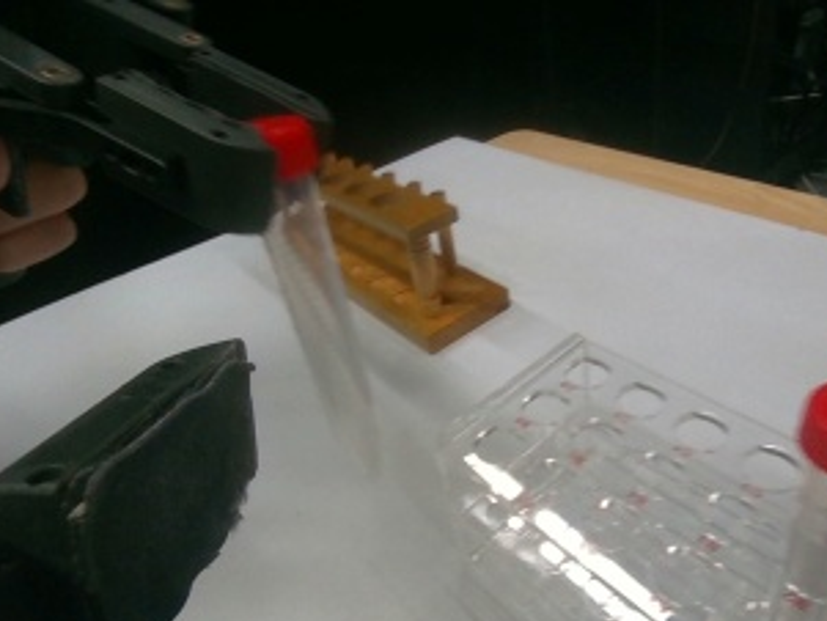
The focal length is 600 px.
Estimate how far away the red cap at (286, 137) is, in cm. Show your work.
Real size ≈ 1.5 cm
Edge pixels: (277, 117), (305, 174)
Size in the image = √((305 - 277)² + (174 - 117)²) = 64 px
Depth = focal length · real size / size in the image = 600 · 1.5 / 64 = 14.1 cm
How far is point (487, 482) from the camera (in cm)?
19.3
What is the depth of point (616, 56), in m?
1.577
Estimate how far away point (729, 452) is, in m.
0.190
